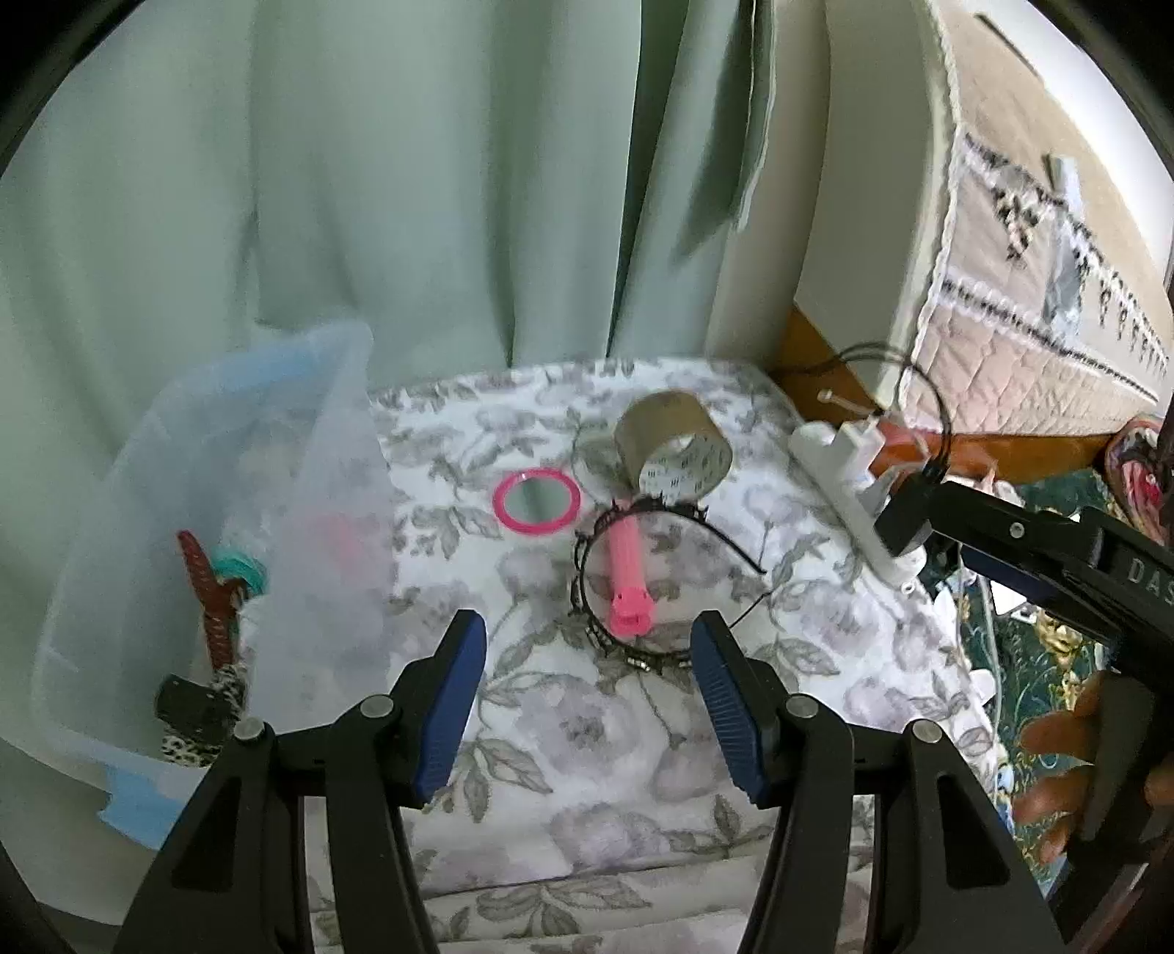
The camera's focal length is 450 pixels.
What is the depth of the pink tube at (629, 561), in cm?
34.2
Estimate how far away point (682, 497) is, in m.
0.39
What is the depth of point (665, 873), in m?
0.19
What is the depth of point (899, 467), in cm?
32.4
